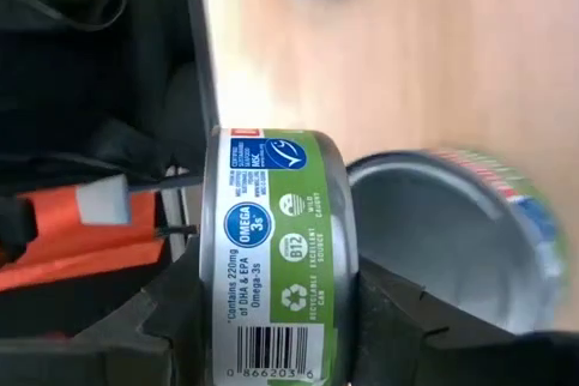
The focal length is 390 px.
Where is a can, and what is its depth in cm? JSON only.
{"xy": [279, 251], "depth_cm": 8.3}
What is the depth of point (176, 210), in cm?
203.3
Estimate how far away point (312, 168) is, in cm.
9.3
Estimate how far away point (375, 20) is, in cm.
16.5
